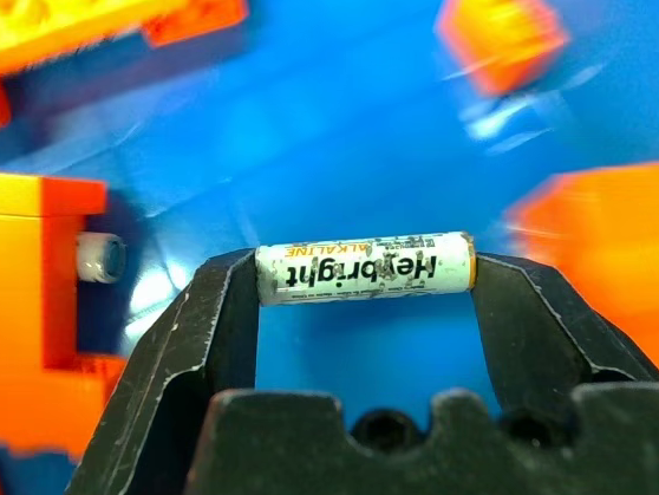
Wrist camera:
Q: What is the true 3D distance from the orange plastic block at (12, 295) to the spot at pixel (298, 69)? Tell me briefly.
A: approx 10cm
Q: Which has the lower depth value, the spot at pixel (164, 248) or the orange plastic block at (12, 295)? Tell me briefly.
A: That would be the orange plastic block at (12, 295).
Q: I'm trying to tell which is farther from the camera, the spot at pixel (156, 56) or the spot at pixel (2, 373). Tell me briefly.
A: The spot at pixel (156, 56) is farther.
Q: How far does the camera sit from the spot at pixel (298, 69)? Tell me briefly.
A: 14cm or so.
